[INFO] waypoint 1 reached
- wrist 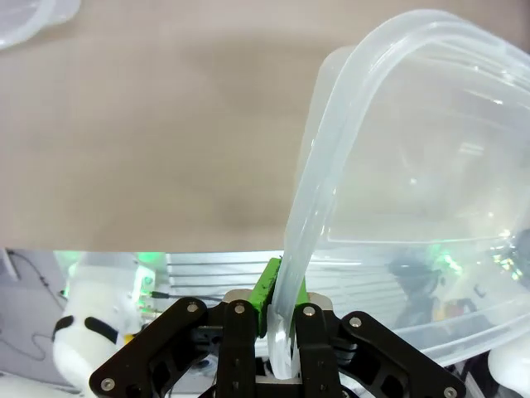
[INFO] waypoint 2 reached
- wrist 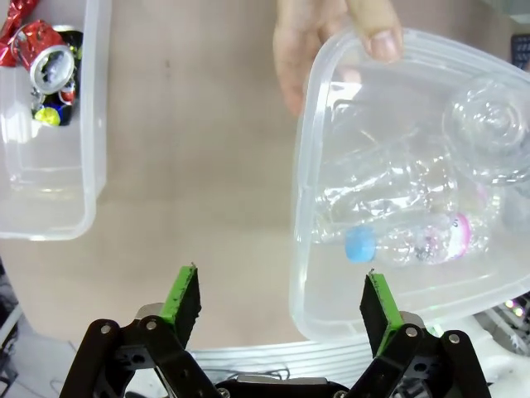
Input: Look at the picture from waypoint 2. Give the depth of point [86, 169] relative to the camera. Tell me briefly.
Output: About 23.6 cm.
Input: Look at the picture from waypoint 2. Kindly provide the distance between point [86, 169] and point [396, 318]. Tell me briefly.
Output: Close to 26.1 cm.
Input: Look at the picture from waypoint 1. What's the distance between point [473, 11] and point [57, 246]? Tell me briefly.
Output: About 64.7 cm apart.
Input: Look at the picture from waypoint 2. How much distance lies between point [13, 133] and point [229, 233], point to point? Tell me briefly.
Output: It comes to 33.4 cm.
